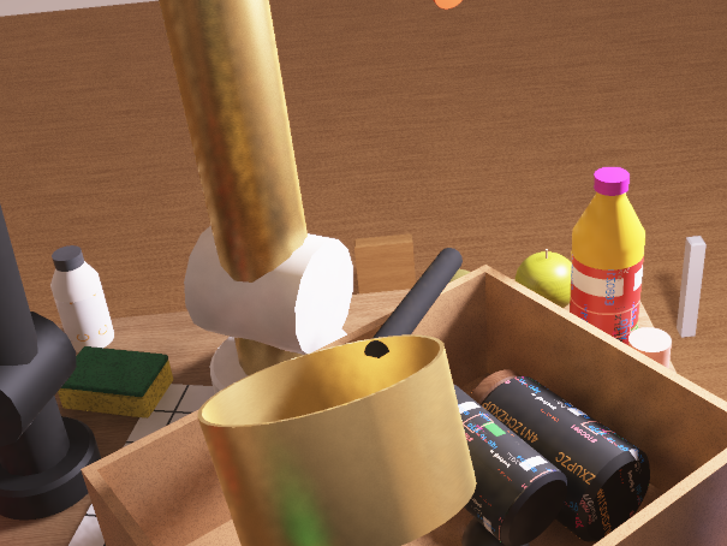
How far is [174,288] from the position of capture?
110.52 inches

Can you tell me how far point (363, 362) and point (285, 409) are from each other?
0.068 m

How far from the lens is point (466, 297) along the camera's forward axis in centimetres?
90.4

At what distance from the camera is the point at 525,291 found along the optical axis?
34.38 inches

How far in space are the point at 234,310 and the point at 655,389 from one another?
0.362 meters

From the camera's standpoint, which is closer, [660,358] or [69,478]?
[69,478]

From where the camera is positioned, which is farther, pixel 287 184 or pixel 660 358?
pixel 660 358

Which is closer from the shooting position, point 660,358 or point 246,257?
point 246,257

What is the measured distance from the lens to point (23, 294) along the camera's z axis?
79.4 cm

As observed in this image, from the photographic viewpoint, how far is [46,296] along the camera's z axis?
111.34 inches

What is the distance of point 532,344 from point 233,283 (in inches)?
10.69

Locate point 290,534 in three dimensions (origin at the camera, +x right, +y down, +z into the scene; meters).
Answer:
(-0.044, 0.158, 0.602)

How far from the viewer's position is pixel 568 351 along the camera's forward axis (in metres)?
0.849

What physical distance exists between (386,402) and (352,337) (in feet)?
0.820

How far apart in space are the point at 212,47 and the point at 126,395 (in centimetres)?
36.4

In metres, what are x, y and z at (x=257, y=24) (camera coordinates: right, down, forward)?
(-0.080, -0.187, 0.752)

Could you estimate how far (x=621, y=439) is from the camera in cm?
76.7

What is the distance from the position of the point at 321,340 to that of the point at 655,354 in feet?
1.000

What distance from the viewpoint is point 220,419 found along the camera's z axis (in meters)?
0.692

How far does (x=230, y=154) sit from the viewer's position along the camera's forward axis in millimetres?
795

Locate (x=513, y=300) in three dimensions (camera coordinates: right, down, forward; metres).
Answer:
(0.134, 0.024, 0.886)
